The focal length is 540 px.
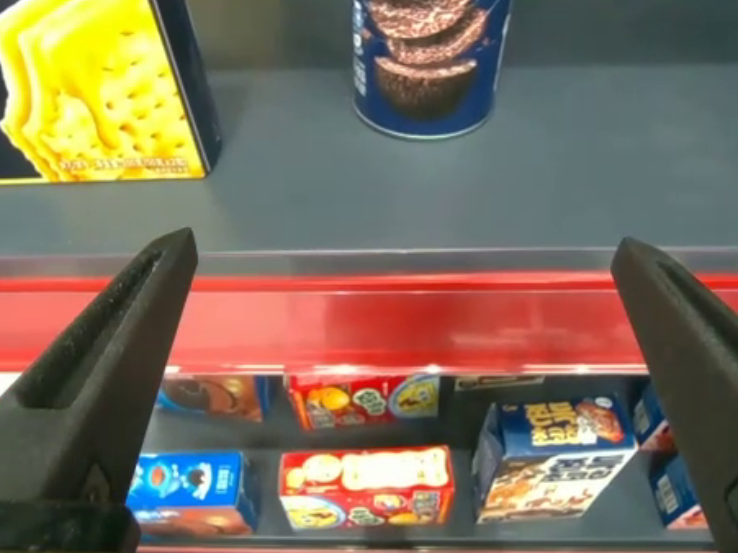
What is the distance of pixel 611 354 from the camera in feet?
0.658

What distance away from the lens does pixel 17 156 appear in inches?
7.99

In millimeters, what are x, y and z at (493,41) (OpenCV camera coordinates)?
(46, -87, 200)

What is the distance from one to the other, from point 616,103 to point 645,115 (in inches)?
0.53

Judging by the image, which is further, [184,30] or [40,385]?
[184,30]

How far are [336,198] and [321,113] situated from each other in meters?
0.053

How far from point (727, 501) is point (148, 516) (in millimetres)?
459

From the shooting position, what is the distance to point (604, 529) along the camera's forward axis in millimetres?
491

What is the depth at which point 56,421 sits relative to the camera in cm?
7.4

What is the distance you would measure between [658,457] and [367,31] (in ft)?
1.695

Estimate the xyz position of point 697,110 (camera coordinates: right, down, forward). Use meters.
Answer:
(0.145, -0.073, 0.238)

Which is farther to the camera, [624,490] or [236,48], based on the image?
[624,490]

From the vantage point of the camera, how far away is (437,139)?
22.6 centimetres

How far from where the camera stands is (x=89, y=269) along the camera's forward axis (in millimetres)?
190

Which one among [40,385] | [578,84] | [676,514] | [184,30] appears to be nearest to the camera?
[40,385]

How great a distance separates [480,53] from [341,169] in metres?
0.068

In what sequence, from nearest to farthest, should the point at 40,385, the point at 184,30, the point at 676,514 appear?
the point at 40,385 < the point at 184,30 < the point at 676,514

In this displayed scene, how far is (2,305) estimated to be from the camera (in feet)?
0.622

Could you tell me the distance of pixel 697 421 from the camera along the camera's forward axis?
0.302ft

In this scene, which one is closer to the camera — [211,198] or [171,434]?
[211,198]

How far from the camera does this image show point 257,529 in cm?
48.0

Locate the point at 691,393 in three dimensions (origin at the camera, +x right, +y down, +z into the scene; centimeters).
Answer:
(5.7, 2.1, 9.4)

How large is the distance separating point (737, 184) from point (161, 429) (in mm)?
530
